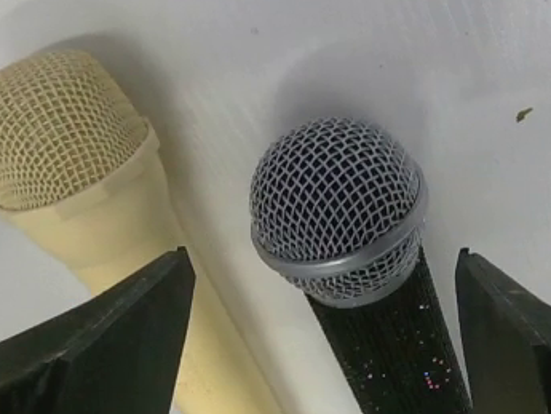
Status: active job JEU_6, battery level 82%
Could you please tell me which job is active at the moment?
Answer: The active job is JEU_6.
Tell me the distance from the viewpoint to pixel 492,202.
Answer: 0.201m
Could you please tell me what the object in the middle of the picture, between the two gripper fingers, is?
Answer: A microphone with a silver-grey mesh head
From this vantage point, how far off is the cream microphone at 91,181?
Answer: 0.175m
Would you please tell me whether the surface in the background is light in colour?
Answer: Yes, the surface is a light whitish grey.
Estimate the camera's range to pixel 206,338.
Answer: 0.220m
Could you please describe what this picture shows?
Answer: Two microphones, one cream and one black with a grey mesh head, lie on a pale surface, with dark gripper fingers at the lower left and right.
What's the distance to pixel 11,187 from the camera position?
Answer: 0.172m
